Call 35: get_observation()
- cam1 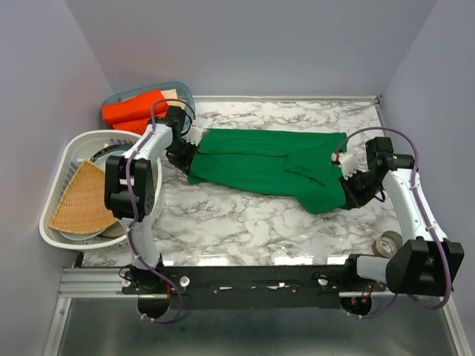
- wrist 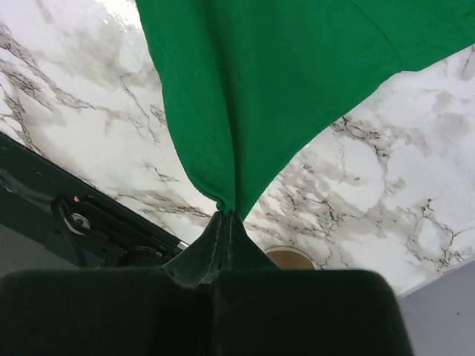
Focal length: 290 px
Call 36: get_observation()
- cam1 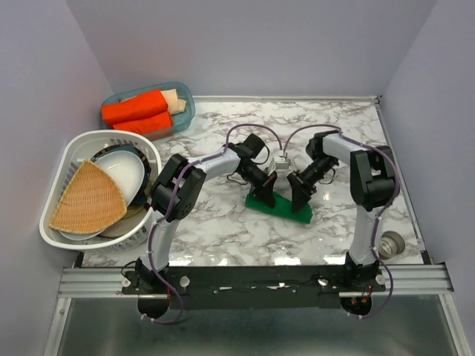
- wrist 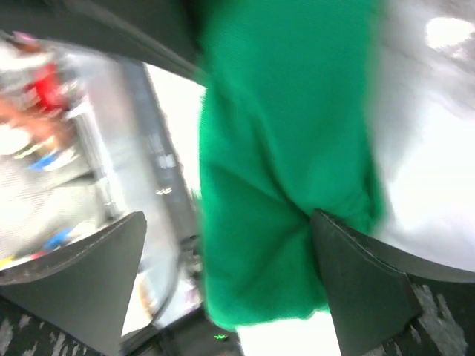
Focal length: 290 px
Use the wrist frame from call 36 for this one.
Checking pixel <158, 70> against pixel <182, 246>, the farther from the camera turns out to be pixel <182, 246>.
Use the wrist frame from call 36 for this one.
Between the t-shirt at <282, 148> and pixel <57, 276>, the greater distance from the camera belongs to the t-shirt at <282, 148>.
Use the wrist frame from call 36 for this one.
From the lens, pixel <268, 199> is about 0.127 meters away.
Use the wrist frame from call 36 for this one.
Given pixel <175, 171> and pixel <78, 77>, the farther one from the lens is pixel <78, 77>.
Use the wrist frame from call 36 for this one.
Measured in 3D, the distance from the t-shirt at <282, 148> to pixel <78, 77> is 0.765 meters.
